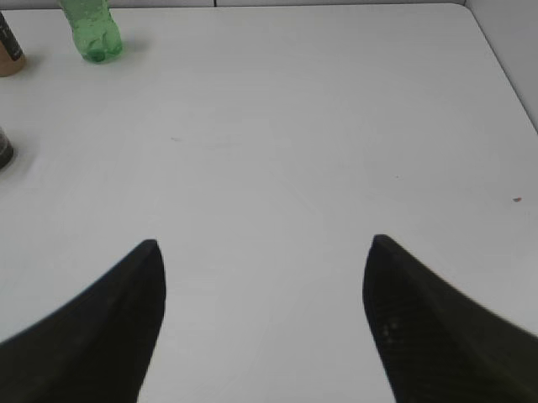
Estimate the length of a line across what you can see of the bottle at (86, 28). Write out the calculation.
True size ~ 5.3 cm
Opposite edges: (72, 34), (112, 19)
Size in pixels = sqrt((112 - 72)**2 + (34 - 19)**2) = 43 px
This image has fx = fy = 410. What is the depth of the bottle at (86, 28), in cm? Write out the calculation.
Distance from the camera = focal length * true size / size in pixels = 410 * 5.3 / 43 = 50.5 cm
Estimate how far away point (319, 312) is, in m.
0.345
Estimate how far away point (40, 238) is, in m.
0.395
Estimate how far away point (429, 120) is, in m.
0.476
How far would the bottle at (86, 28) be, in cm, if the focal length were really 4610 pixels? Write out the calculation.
Distance from the camera = focal length * true size / size in pixels = 4610 * 5.3 / 43 = 568.2 cm
